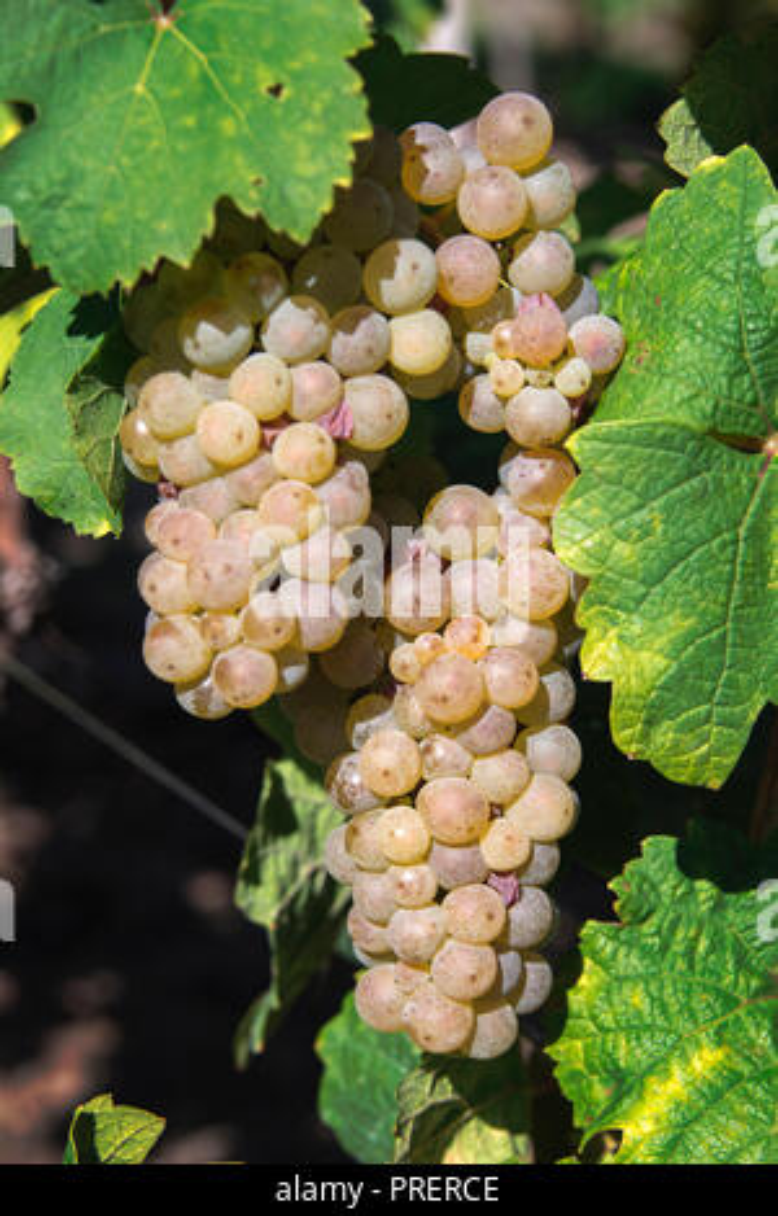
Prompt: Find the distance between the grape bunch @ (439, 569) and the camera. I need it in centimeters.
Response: 39.9 centimeters

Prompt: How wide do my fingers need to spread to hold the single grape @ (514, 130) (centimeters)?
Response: 1.4 centimeters

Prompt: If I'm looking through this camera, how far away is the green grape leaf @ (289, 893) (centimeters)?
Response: 49.9 centimeters

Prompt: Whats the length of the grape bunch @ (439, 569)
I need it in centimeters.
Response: 16.8 centimeters

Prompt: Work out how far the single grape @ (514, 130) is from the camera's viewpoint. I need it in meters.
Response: 0.384 meters

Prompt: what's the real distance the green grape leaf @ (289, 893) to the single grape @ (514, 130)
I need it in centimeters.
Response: 19.9 centimeters

